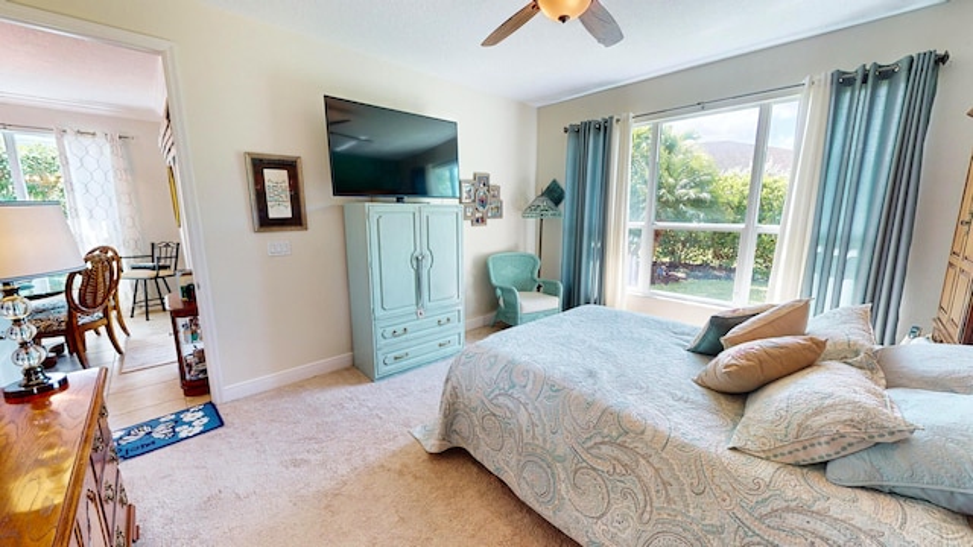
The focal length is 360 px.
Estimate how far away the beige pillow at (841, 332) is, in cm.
145.3
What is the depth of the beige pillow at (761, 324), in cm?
153.9
